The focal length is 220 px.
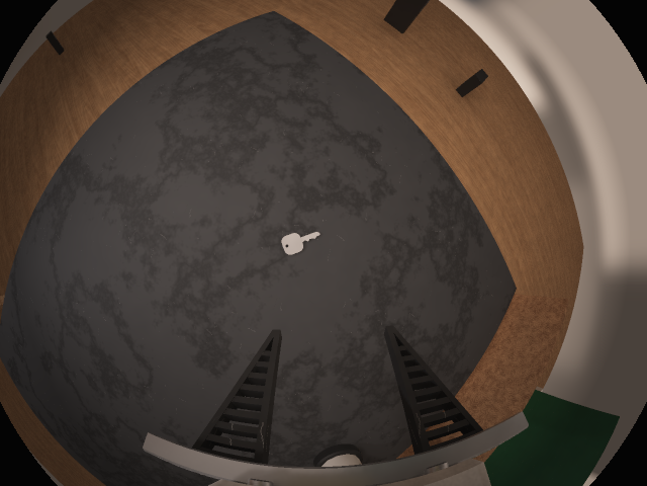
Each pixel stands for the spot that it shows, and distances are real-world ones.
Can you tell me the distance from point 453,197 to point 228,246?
383 mm

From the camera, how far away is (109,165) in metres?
0.21

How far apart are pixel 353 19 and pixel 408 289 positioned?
2.09m

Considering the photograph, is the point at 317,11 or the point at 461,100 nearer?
the point at 317,11

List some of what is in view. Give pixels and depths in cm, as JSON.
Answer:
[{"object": "key", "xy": [296, 242], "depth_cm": 28.2}]

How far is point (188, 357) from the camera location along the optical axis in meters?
0.24

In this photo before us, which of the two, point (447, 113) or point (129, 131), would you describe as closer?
point (129, 131)

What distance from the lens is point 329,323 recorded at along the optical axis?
28.9 cm

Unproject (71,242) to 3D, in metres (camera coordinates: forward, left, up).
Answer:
(0.189, 0.395, 0.001)

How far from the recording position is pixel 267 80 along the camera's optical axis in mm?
285

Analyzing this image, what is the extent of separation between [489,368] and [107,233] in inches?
30.57

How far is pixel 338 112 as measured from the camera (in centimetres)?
31.2

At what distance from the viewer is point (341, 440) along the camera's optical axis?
0.923 feet

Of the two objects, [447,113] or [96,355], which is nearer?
[96,355]

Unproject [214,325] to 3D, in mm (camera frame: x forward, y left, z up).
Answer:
(250, 139, -105)

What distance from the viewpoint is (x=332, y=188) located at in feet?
0.99

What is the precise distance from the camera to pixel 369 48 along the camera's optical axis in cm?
117.9

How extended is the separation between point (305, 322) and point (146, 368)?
0.25m
